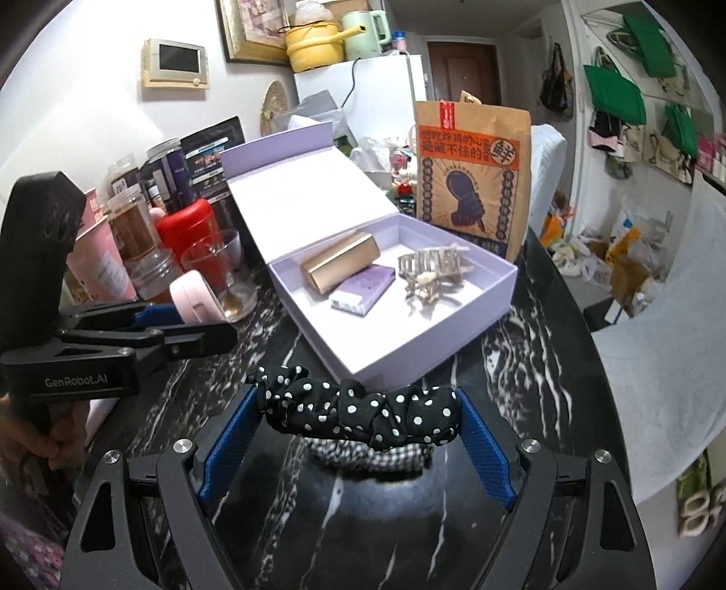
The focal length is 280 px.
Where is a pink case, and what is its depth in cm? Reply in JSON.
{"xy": [195, 297], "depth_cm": 13.6}
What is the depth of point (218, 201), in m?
0.44
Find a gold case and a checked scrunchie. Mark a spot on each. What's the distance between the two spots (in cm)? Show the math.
Gold case: at (340, 268), depth ≈ 36.0 cm
Checked scrunchie: at (368, 459), depth ≈ 18.0 cm
Difference in the image plane ≈ 16.3 cm
Depth difference = 36.0 − 18.0 = 18.0 cm
Straight-line distance = √(difference in the image plane² + depth difference²) = √(16.3² + 18.0²) = 24.3 cm
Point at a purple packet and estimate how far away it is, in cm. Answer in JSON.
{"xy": [363, 295], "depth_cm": 33.7}
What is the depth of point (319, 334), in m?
0.24
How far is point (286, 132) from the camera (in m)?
0.42
